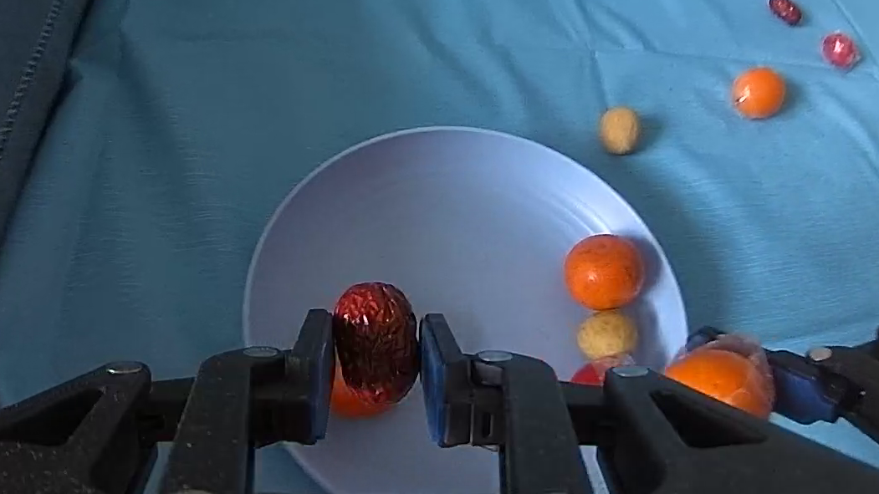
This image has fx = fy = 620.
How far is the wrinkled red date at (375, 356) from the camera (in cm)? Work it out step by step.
Physical size ≈ 2.7 cm
Endpoints: (375, 282), (375, 402)
Apparent size = 402 − 282 = 120 px
Depth = focal length × physical size / apparent size = 620 × 2.7 / 120 = 13.9 cm
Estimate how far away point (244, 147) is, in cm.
32.2
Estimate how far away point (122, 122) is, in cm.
32.3
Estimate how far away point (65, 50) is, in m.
0.35
